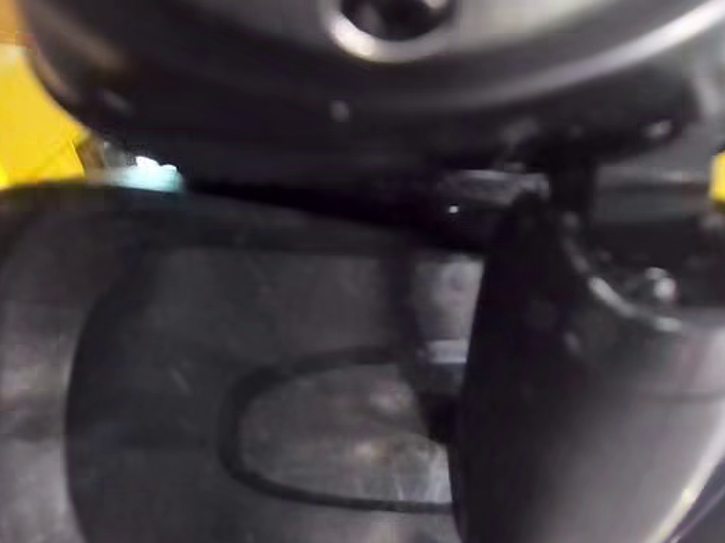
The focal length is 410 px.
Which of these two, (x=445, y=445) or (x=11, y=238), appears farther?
(x=445, y=445)

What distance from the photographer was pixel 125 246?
0.081m

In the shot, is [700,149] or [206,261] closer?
[700,149]

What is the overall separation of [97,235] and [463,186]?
6.6cm

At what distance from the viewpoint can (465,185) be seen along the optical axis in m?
0.068

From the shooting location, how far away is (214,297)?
0.084 meters

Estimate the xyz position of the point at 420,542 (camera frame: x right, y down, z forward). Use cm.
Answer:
(1.5, 6.8, 10.0)

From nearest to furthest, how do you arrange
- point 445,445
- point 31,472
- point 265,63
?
point 265,63, point 31,472, point 445,445

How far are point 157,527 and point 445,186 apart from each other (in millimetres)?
87

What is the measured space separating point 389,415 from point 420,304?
27mm

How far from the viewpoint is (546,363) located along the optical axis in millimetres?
54

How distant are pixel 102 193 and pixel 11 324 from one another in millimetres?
26

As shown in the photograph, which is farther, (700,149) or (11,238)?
(11,238)

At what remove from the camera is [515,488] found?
0.208 ft

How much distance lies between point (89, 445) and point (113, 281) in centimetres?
3.1

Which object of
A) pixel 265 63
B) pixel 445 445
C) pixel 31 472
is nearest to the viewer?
pixel 265 63

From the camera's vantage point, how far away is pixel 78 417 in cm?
7.8

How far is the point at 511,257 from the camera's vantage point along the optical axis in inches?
2.36

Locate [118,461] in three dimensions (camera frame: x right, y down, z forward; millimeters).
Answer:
(-46, 37, 80)

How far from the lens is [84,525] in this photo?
0.077 metres

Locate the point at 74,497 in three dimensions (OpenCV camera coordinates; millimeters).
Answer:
(-52, 41, 76)

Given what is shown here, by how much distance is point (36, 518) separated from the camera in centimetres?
7.1
